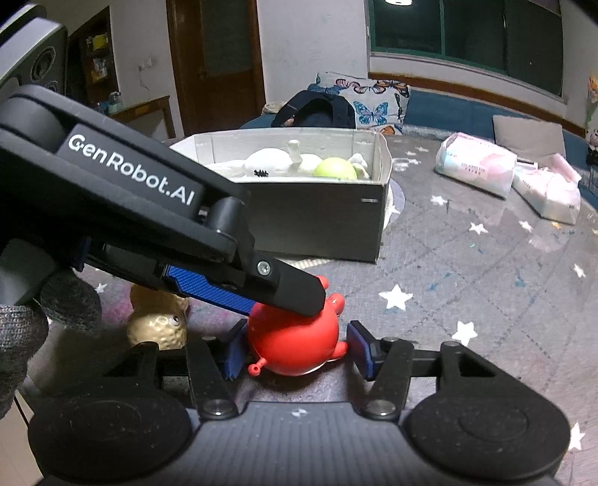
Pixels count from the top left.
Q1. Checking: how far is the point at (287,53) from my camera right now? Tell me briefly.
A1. The point at (287,53) has a depth from the camera of 167.1cm.

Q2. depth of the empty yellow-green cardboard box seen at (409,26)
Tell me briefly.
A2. I don't see the empty yellow-green cardboard box anywhere in the frame.

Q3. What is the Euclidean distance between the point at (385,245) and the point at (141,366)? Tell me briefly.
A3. The vector from the point at (385,245) to the point at (141,366) has a length of 22.6cm.

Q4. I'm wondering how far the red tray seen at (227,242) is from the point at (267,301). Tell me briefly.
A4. This photo doesn't show any red tray.

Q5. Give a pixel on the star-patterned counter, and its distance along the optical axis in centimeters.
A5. (467,269), 21.6cm

